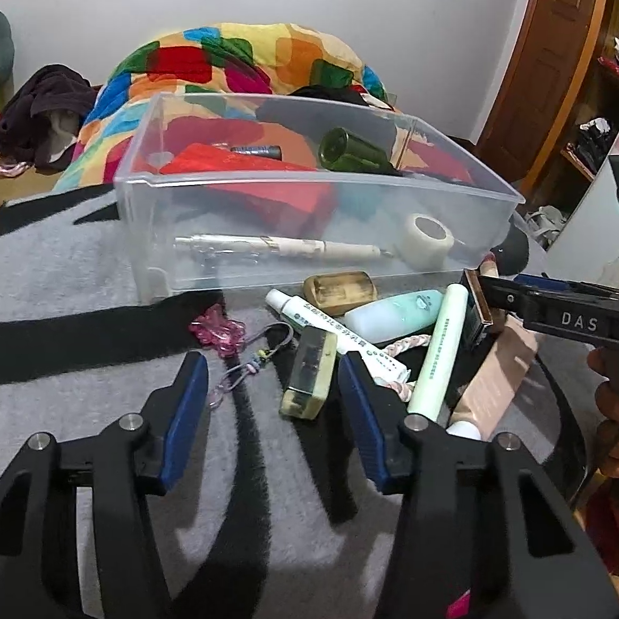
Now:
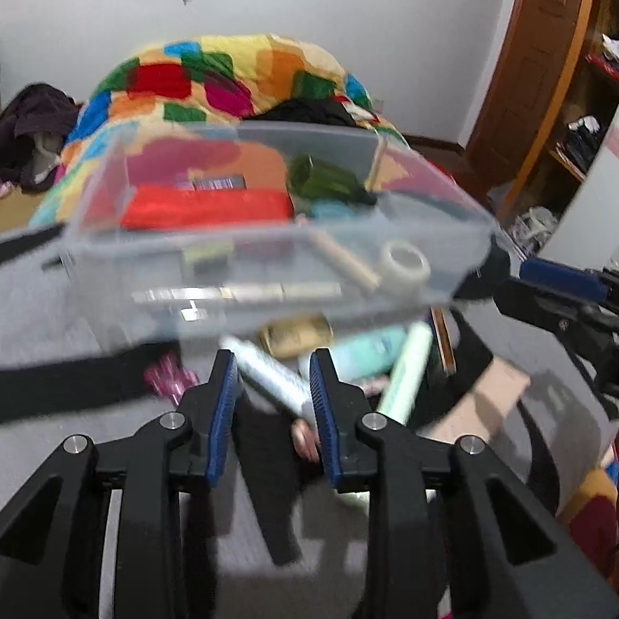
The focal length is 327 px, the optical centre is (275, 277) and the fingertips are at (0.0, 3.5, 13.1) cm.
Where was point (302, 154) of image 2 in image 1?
[335, 128]
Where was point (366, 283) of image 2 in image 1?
[399, 249]
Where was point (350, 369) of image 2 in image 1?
[396, 323]
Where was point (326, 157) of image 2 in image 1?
[356, 133]
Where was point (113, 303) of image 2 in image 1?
[157, 249]
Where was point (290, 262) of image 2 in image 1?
[329, 223]
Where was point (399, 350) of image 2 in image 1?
[438, 309]
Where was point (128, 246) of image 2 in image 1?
[188, 183]
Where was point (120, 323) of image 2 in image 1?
[163, 271]
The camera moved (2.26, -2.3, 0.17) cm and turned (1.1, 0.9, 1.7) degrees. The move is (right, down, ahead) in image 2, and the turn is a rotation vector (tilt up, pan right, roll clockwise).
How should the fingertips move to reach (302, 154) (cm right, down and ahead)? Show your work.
In image 1: (335, 128)
Lens distortion: too large to triangulate
Estimated depth ≈ 26.8 cm
Right of the camera ≈ 2.3 cm
Down from the camera ≈ -10.6 cm
From the fingertips = (right, down, depth) - fingertips = (2.3, -10.6, 26.8) - (0.0, 3.5, 13.1) = (2.3, -14.1, 13.7) cm
Between the fingers? no
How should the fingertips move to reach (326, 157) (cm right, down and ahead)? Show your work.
In image 1: (356, 133)
Lens distortion: too large to triangulate
Estimated depth ≈ 28.9 cm
Right of the camera ≈ 4.8 cm
Down from the camera ≈ -11.2 cm
From the fingertips = (right, down, depth) - fingertips = (4.8, -11.2, 28.9) - (0.0, 3.5, 13.1) = (4.8, -14.7, 15.8) cm
Between the fingers? no
